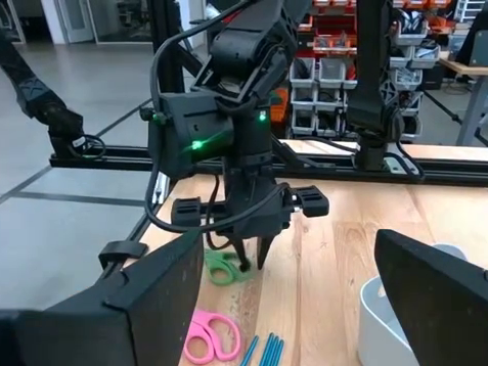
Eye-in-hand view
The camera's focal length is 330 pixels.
Query: What is the lateral distance, with direction, from the gripper tips to the green scissors at [224, 268]? I need it in m. Reply in plain English.
Result: To line the gripper up with the green scissors at [224, 268], it needs to move 0.052 meters to the left.
Query: Tell me the along-axis distance from the gripper's tips to the green scissors at [224, 268]. I need it in m. Reply in plain English.
Result: The fingertips would come level with the green scissors at [224, 268] after a forward move of 0.259 meters.
